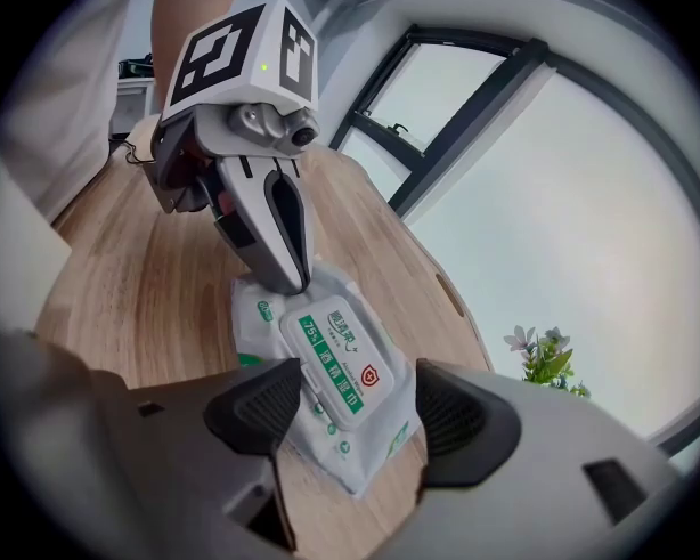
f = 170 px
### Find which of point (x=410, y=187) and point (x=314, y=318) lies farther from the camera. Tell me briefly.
Point (x=410, y=187), it's more distant.

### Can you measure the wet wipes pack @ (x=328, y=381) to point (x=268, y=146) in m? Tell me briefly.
Approximately 0.165 metres.

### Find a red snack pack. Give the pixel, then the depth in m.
This image doesn't seem to have a red snack pack in it.

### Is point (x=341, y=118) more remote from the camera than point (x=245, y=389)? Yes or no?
Yes

